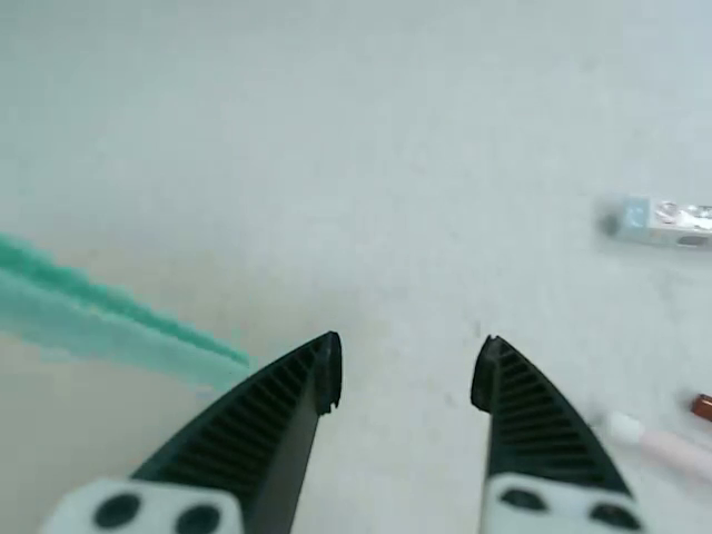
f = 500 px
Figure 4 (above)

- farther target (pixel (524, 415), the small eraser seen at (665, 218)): the small eraser seen at (665, 218)
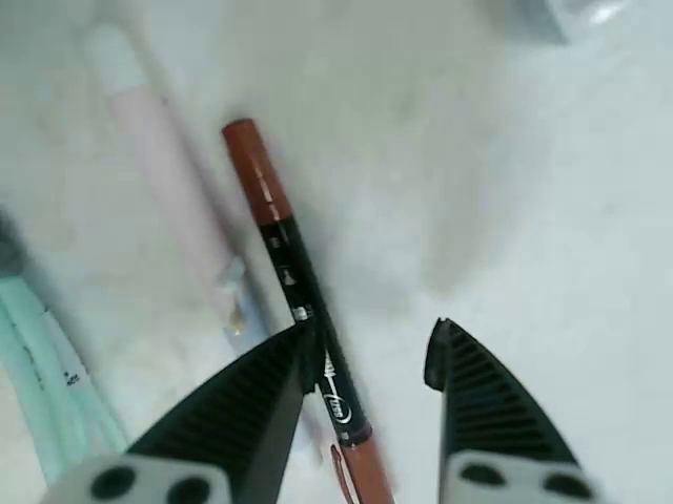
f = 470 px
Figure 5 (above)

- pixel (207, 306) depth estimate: 142 mm
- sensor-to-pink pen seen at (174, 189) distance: 123 mm
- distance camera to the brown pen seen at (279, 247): 124 mm
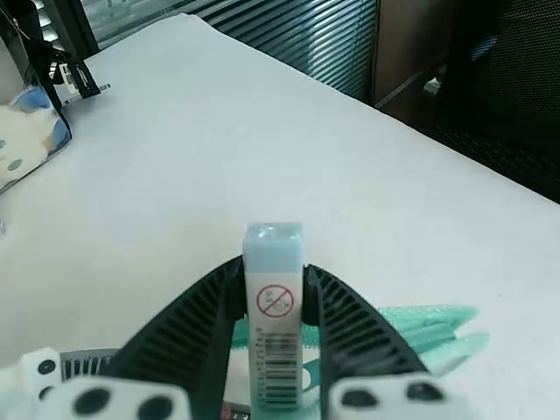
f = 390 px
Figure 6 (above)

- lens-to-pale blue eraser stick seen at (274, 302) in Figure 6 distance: 126 mm
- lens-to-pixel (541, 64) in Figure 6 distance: 519 mm
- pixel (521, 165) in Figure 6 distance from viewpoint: 616 mm
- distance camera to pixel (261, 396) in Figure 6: 144 mm
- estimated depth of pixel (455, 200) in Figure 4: 249 mm
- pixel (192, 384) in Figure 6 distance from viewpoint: 81 mm
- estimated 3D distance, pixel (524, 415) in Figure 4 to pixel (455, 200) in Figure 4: 163 mm
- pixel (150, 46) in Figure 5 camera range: 112 mm
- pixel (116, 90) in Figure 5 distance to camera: 115 mm
